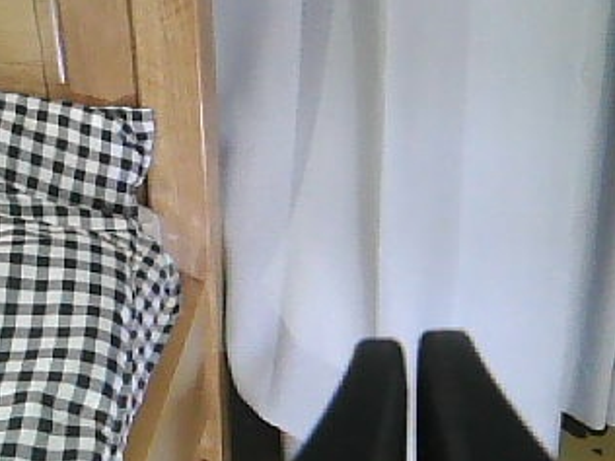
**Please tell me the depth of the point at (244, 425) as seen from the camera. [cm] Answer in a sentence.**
Measured from the camera, the point at (244, 425) is 125.1 cm away.

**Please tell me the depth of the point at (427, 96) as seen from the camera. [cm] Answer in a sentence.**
Measured from the camera, the point at (427, 96) is 98.0 cm away.

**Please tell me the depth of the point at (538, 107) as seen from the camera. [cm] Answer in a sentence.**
Measured from the camera, the point at (538, 107) is 99.5 cm away.

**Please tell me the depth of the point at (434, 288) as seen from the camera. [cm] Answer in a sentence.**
Measured from the camera, the point at (434, 288) is 108.9 cm away.

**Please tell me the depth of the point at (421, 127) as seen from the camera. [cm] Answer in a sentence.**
Measured from the camera, the point at (421, 127) is 99.2 cm away.

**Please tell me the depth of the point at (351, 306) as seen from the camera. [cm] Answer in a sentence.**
Measured from the camera, the point at (351, 306) is 109.3 cm away.

